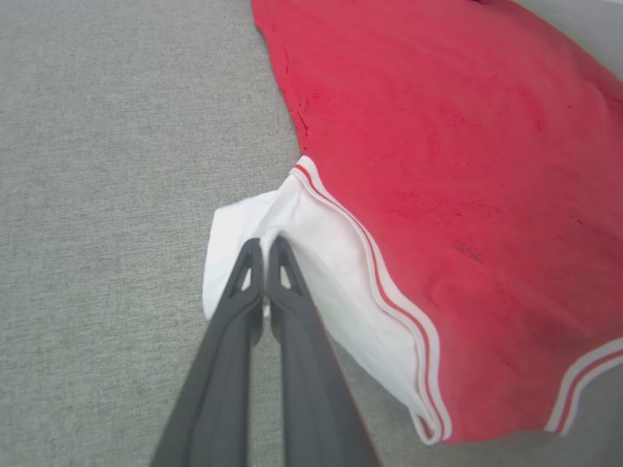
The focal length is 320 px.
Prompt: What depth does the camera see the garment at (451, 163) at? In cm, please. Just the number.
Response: 23.2

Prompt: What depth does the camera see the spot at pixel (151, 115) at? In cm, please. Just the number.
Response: 20.4

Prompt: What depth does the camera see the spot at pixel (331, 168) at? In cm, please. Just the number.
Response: 20.9

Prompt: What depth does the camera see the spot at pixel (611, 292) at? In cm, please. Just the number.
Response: 21.5

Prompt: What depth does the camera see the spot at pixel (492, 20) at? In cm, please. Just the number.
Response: 33.8

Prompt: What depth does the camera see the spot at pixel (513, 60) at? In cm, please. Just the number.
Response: 30.5

